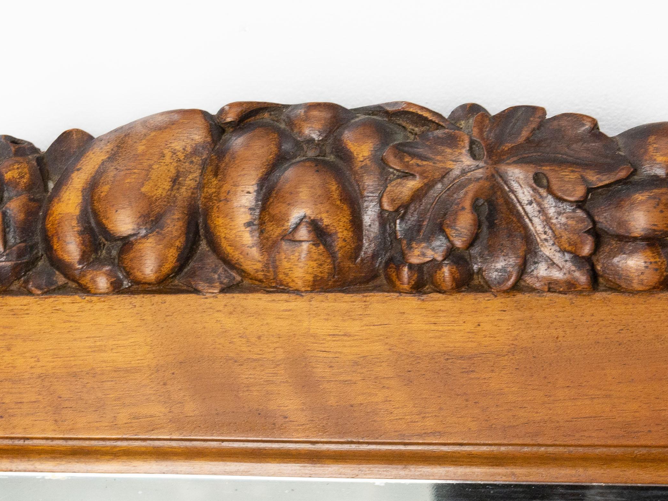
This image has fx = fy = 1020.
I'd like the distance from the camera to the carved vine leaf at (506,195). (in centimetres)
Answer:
about 29.2 centimetres
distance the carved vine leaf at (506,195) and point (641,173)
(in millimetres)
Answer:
about 39 millimetres
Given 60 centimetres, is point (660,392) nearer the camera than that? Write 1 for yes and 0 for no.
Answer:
1
